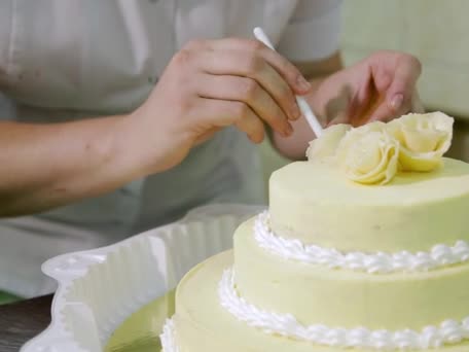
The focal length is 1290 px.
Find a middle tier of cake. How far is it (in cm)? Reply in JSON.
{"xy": [367, 289], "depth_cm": 101.2}
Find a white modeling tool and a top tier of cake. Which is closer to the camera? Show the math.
White modeling tool: at (297, 98), depth ≈ 122.6 cm
Top tier of cake: at (381, 208), depth ≈ 101.6 cm
Comparison: 101.6 < 122.6
Closer to the camera: top tier of cake
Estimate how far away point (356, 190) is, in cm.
104.5
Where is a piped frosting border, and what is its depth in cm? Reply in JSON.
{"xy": [377, 258], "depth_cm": 102.2}
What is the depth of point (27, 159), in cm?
128.9
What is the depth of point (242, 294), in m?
1.092
